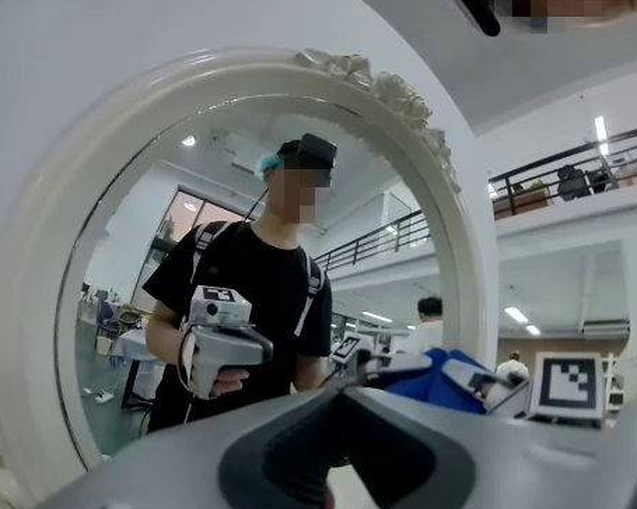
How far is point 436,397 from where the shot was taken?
7.90 inches

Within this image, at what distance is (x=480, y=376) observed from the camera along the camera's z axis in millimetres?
164

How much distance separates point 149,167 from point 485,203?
0.745m

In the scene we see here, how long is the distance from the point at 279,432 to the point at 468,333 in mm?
335

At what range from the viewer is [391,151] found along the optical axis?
31.1cm

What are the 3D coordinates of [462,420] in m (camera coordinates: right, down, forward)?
(0.053, 0.060, 0.053)

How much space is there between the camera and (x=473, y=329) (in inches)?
10.56

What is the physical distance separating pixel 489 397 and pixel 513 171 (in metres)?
3.460

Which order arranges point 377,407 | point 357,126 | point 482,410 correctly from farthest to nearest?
point 357,126
point 482,410
point 377,407

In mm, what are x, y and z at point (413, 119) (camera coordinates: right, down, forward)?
(133, -200, 268)

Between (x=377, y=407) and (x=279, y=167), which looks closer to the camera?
(x=377, y=407)

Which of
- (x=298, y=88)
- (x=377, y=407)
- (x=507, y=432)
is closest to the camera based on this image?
(x=507, y=432)

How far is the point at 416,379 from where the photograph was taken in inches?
9.88

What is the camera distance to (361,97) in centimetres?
24.4

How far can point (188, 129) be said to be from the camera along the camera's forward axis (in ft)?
0.555

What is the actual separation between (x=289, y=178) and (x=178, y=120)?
0.407 m

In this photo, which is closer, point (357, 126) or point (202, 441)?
point (202, 441)

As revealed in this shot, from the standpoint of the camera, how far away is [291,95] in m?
0.220

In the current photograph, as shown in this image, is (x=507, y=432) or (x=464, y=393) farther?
(x=464, y=393)

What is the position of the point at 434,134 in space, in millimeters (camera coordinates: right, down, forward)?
(173, -189, 282)

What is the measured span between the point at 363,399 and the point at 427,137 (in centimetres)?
34.6

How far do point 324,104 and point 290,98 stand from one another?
0.047 m

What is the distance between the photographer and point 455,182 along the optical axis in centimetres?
29.5
